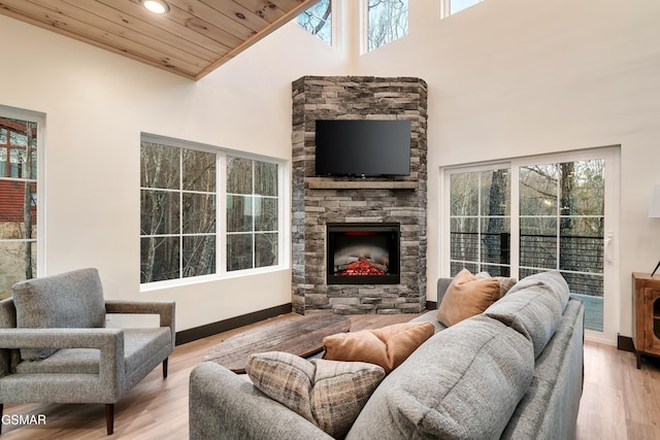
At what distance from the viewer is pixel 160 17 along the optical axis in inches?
85.7

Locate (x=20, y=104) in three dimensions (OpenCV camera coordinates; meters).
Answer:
(-2.18, -0.81, 2.27)

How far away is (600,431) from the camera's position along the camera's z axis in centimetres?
188

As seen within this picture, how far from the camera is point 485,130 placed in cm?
380

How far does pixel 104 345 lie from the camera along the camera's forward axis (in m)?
1.74

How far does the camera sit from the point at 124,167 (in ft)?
9.12

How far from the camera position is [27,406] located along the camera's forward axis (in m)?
2.08

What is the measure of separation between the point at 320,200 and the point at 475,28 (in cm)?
279

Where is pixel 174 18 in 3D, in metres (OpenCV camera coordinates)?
(-1.05, -1.36, 2.18)

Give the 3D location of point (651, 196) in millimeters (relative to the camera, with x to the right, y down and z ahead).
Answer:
(2795, -206, 2811)

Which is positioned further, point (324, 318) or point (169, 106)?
point (169, 106)

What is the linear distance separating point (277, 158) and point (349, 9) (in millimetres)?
2837

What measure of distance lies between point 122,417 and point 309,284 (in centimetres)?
233

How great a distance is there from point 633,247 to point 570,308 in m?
1.88

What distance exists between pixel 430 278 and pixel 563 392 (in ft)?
10.8

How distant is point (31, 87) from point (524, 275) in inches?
188

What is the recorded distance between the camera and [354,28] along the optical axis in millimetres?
5000

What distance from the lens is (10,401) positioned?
1.76m

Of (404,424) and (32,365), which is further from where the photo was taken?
(32,365)

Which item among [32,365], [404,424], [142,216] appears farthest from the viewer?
[142,216]

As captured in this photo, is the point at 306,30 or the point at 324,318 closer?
the point at 324,318

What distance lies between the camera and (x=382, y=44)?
480 centimetres

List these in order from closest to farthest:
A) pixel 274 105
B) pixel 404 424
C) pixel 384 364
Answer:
pixel 404 424 < pixel 384 364 < pixel 274 105
